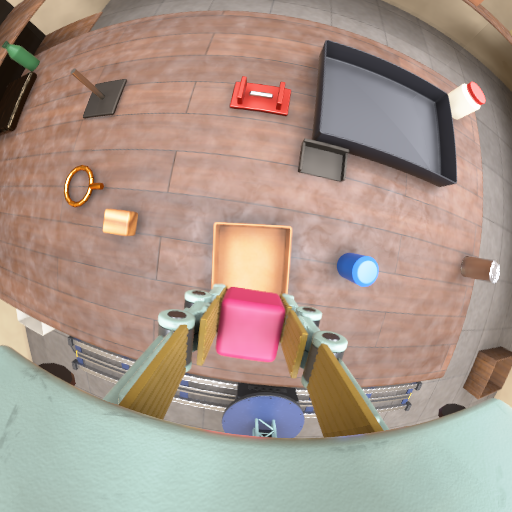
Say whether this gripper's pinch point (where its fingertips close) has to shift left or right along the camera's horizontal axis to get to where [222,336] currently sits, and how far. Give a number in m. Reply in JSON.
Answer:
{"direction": "left", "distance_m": 0.022}

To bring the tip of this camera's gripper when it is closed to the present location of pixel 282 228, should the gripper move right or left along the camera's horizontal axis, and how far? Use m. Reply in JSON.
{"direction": "right", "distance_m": 0.059}

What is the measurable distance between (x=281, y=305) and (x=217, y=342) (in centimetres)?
5.8

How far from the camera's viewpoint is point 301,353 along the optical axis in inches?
5.01

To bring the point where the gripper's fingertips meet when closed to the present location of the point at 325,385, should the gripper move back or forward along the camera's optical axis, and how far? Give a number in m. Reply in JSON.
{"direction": "back", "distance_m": 0.100}

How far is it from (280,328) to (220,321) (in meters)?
0.046

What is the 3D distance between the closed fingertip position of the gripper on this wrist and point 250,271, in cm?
30.1

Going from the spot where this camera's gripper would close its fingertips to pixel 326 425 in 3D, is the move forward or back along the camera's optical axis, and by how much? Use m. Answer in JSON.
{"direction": "back", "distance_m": 0.115}

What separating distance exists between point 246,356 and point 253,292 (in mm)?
56

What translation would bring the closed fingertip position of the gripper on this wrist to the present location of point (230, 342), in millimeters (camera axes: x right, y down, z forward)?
(-16, 17, -24)

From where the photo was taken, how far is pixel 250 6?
1089 mm

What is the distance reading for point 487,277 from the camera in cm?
40.3

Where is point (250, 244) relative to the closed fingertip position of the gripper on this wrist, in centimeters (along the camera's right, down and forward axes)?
(-0.8, -7.4, 29.5)

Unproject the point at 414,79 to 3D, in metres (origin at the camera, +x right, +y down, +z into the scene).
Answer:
(0.445, -0.496, 0.406)

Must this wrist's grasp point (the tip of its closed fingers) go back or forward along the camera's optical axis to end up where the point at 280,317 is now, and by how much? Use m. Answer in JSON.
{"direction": "back", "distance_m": 0.025}

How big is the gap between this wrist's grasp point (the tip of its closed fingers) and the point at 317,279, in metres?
0.341

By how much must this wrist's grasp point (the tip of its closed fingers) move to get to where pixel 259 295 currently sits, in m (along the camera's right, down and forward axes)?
(0.007, -0.016, 0.000)

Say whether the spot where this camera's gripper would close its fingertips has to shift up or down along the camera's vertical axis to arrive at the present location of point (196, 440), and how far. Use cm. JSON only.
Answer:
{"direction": "up", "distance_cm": 2.6}

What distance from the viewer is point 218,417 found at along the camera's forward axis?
138.6 centimetres

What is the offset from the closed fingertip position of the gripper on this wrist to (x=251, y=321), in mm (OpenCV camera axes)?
(1, -1, -26)
